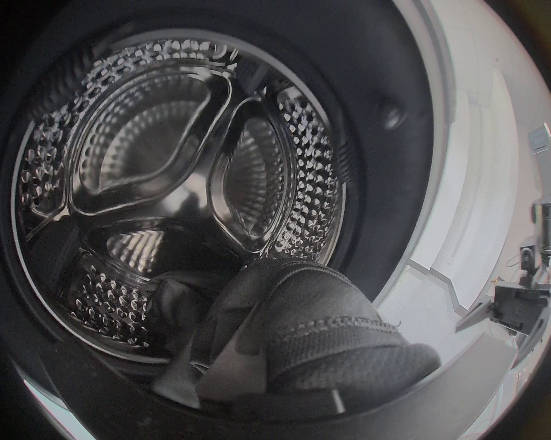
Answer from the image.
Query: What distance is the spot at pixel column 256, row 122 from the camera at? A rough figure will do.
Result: 28cm.
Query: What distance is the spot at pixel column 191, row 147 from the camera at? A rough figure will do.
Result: 22cm.
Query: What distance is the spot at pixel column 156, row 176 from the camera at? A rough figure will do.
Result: 20cm.
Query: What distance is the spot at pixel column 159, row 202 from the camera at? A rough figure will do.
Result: 22cm.
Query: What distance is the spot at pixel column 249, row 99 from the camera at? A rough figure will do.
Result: 24cm.
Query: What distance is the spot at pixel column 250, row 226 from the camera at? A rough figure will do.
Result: 37cm.
